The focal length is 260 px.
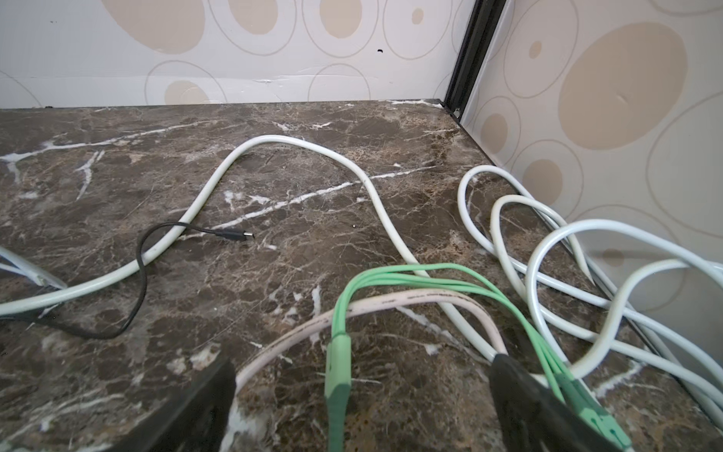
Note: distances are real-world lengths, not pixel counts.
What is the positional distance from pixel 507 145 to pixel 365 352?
359 mm

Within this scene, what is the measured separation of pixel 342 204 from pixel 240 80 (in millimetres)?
270

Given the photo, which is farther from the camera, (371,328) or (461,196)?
(461,196)

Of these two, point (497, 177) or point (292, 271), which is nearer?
point (292, 271)

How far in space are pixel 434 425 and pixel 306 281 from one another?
0.388ft

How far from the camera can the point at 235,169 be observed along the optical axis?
268mm

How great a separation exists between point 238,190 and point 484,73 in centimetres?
40.6

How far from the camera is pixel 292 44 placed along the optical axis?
1.177 ft

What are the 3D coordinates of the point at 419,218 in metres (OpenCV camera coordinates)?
(0.056, -0.007, 0.248)

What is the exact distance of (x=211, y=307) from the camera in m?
0.179

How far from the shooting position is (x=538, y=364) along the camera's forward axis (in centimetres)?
17.4

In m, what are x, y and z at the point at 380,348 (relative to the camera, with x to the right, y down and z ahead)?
(0.013, 0.076, 0.172)

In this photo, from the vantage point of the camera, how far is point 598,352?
169mm

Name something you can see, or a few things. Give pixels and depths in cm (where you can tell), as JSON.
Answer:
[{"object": "small loose black plug", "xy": [238, 234], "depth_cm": 20.8}, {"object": "green cable", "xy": [413, 281]}, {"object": "thin black cable", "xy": [144, 281]}, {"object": "green plug", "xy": [338, 387], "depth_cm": 10.6}, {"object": "thick white cable", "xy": [298, 144]}, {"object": "pinkish cable", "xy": [393, 303]}]

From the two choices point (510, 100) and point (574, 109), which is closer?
point (574, 109)

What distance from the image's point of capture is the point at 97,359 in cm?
15.4

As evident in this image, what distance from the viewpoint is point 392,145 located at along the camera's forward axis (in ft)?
1.061

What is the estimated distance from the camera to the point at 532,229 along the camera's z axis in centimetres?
25.3
